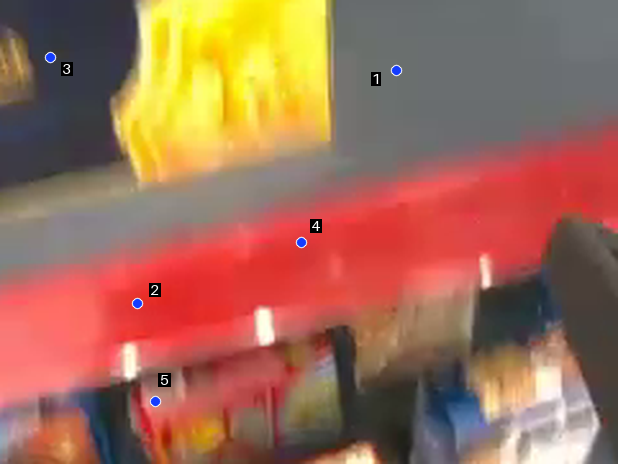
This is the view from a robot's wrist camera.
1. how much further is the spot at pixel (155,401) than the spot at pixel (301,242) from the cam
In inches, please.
In this image, the spot at pixel (155,401) is behind the spot at pixel (301,242) by roughly 12.0 inches.
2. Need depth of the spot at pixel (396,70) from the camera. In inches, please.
The image puts the spot at pixel (396,70) at a depth of 12.9 inches.
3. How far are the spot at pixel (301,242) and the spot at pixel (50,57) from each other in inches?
The estimated distance from the spot at pixel (50,57) to the spot at pixel (301,242) is 4.0 inches.
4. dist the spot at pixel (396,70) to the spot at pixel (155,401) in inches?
The direct distance between the spot at pixel (396,70) and the spot at pixel (155,401) works out to 13.7 inches.
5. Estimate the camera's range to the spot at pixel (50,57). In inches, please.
In camera coordinates, the spot at pixel (50,57) has a depth of 9.5 inches.
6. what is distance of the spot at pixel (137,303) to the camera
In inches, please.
From where the picture was taken, the spot at pixel (137,303) is about 10.9 inches away.
